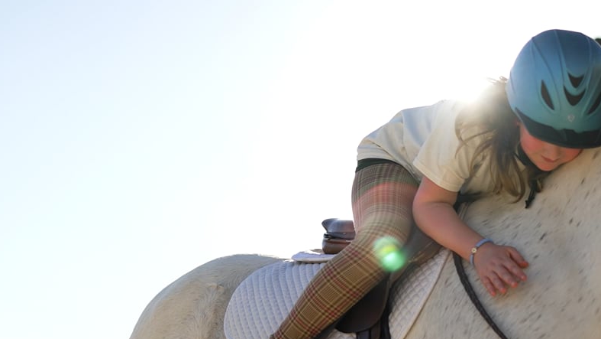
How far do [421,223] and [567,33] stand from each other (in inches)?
31.8

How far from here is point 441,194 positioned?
366 cm

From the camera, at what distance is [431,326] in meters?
3.55

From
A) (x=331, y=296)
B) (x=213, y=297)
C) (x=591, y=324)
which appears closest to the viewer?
(x=591, y=324)

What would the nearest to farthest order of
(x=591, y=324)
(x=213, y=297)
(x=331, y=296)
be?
(x=591, y=324), (x=331, y=296), (x=213, y=297)

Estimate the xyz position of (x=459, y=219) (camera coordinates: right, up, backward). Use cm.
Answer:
(54, -17, -362)

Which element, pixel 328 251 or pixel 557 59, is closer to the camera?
pixel 557 59

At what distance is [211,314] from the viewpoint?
188 inches

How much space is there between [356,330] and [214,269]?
55.7 inches

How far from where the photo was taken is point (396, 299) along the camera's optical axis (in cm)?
377

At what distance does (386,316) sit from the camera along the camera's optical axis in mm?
3768

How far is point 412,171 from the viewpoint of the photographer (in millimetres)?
3971

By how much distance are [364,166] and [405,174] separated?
20 centimetres

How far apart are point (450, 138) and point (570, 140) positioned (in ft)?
1.42

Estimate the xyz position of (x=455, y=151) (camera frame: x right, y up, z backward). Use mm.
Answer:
(522, 62, -3573)

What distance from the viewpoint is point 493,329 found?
333cm

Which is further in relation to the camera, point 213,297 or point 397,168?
point 213,297

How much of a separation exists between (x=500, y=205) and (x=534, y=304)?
1.63 feet

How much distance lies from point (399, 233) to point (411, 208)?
0.10m

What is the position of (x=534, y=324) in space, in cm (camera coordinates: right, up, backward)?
(73, -49, -330)

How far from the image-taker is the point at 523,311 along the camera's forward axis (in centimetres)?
334

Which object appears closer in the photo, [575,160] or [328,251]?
[575,160]

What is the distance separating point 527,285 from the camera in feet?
11.1
